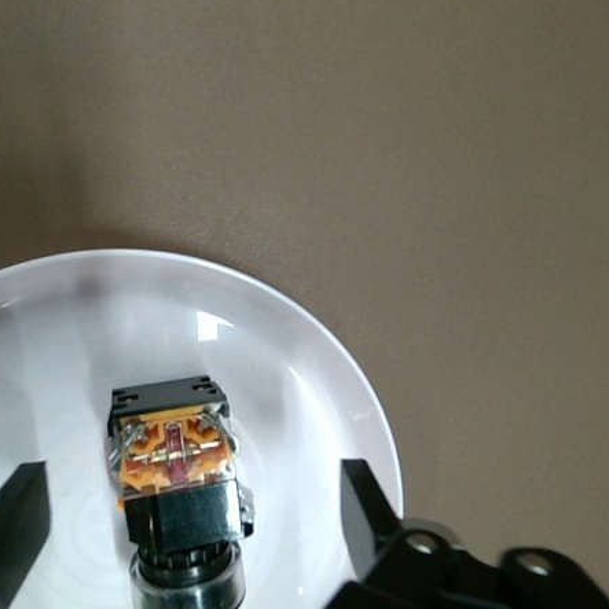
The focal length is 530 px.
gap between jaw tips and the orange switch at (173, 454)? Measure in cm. Close to 2.1 cm.
